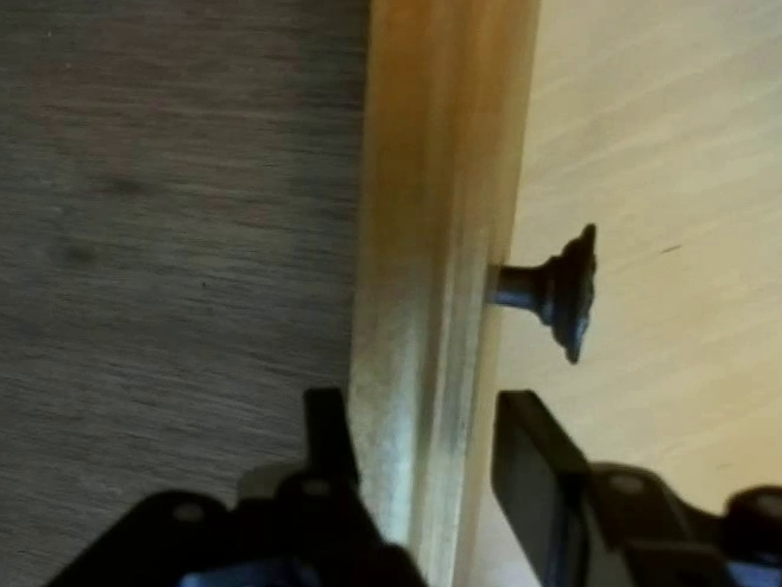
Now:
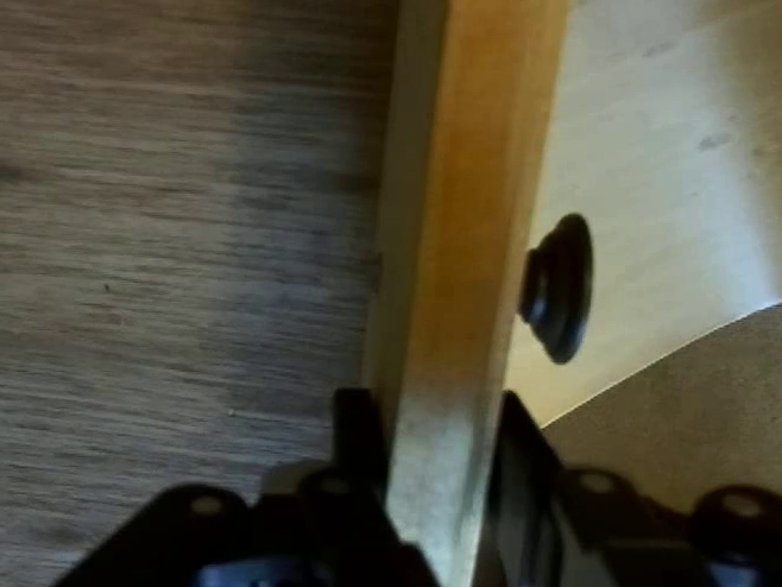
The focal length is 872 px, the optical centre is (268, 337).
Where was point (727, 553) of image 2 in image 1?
on the gripper
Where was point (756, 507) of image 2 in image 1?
on the gripper
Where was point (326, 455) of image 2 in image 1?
moved
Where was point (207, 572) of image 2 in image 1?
on the gripper
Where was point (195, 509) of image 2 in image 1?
on the gripper
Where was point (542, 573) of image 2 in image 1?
on the gripper
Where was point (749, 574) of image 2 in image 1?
on the gripper
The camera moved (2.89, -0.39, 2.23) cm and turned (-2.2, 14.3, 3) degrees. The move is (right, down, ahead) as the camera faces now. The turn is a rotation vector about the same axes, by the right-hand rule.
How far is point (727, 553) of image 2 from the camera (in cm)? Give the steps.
In image 1: it moves with the camera, so can't triangulate
Depth by eye: about 11.6 cm
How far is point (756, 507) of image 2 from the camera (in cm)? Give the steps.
In image 1: it moves with the camera, so can't triangulate
Depth by eye: about 11.8 cm
